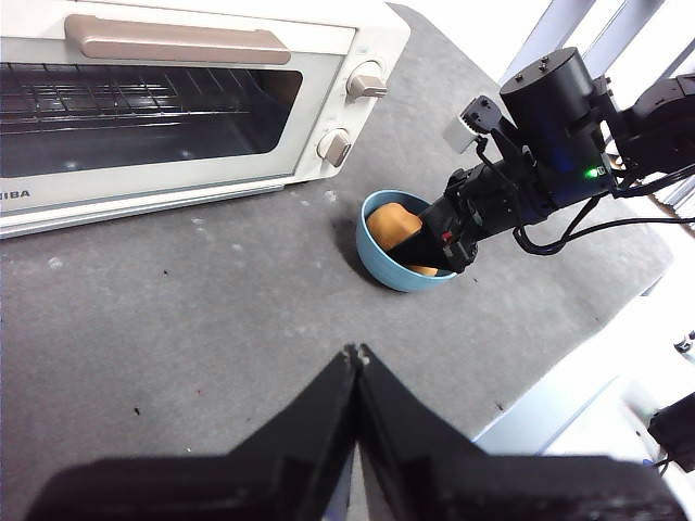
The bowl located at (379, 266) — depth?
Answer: 47.9 cm
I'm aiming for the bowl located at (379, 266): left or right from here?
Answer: Right
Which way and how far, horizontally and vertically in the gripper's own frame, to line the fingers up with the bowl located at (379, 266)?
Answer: Right: 2.2 cm / down: 10.2 cm
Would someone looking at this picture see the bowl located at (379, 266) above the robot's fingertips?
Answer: Yes
